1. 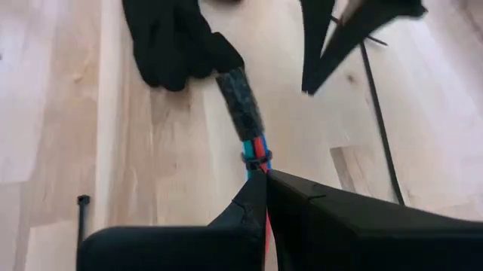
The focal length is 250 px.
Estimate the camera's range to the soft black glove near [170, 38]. 8.5 inches
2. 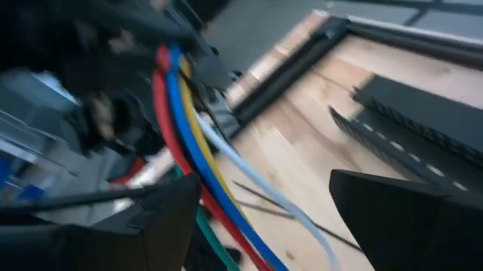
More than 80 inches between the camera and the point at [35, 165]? Yes
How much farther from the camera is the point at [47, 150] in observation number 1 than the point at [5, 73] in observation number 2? 2.1 inches
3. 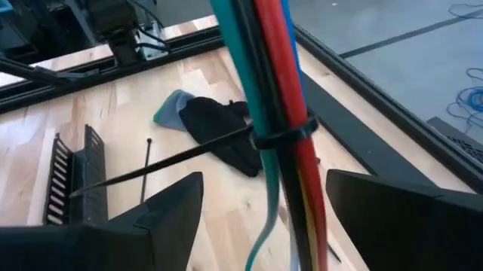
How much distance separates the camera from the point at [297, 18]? 96.3 inches
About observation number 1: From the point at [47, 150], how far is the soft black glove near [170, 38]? 5.4 inches
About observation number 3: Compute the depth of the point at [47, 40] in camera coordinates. 85.9 inches
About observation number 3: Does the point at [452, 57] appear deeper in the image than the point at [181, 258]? Yes
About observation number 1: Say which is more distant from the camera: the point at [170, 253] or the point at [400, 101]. The point at [400, 101]
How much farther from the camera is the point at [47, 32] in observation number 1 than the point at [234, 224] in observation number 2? 4.7 inches
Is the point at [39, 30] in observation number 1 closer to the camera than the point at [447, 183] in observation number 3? Yes
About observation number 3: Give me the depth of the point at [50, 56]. 82.7 inches
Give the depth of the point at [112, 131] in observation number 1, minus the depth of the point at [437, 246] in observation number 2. 5.4 inches
